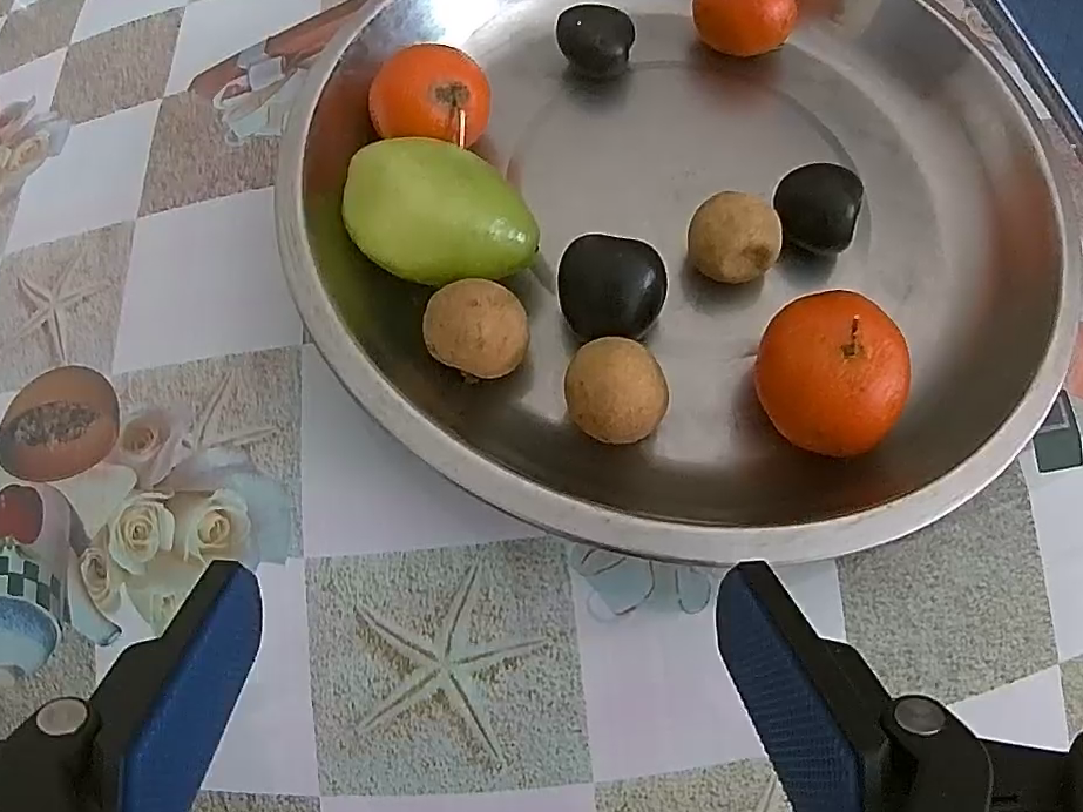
Input: Planning a pinch grasp: is the green mango at <431, 212> narrower than the 0.03m finger gap?
Output: No
